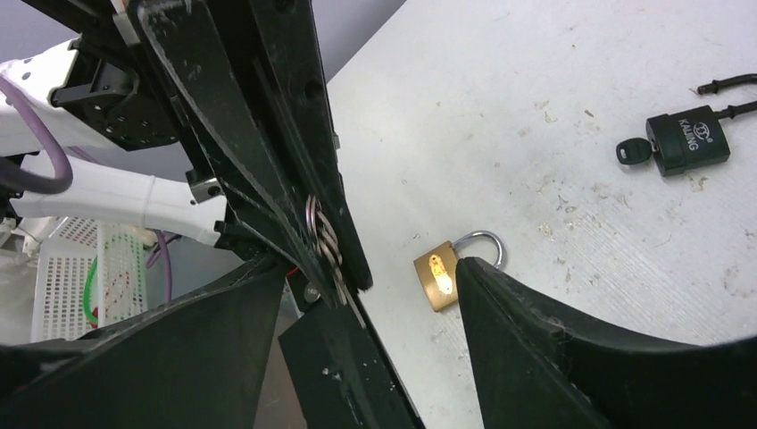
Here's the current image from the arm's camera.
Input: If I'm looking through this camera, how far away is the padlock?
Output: I'd estimate 44.6cm.
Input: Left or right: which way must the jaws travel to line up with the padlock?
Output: I'm going with right.
